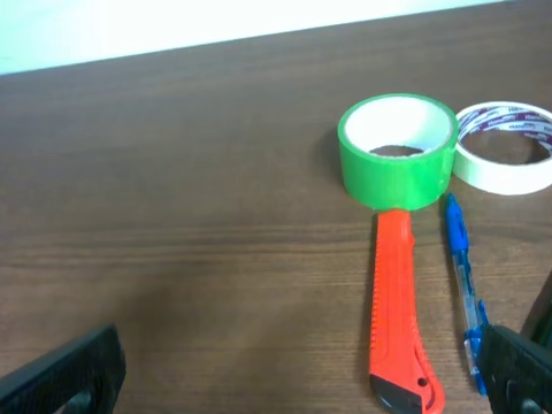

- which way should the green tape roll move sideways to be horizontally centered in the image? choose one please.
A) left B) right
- A)
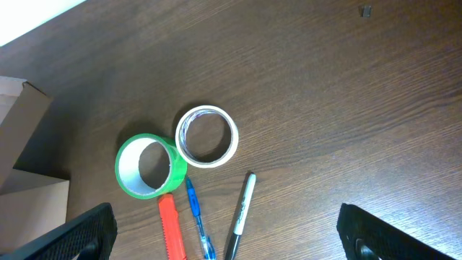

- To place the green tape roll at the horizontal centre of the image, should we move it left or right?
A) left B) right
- B)
